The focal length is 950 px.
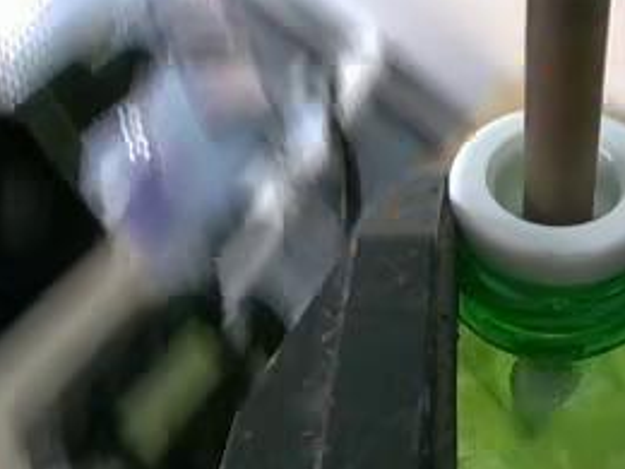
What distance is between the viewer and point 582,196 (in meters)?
0.087

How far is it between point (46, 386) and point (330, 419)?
14.0 cm

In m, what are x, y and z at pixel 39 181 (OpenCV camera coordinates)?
(-0.051, -0.011, 0.191)

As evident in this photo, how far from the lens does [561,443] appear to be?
0.099 meters

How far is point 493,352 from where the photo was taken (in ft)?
0.316

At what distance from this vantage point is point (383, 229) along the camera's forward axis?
83 mm

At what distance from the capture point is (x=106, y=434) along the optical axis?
203mm

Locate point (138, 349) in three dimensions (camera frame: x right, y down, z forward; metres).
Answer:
(-0.034, 0.022, 0.204)

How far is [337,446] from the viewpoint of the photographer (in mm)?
65

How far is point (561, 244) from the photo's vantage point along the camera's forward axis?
3.34 inches

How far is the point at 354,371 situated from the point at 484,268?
0.084 ft

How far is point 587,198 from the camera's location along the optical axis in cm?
8.7

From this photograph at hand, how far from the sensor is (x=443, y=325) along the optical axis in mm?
73

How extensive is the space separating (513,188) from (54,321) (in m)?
0.123

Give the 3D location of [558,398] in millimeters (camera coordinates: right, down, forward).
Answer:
(25, 17, 98)
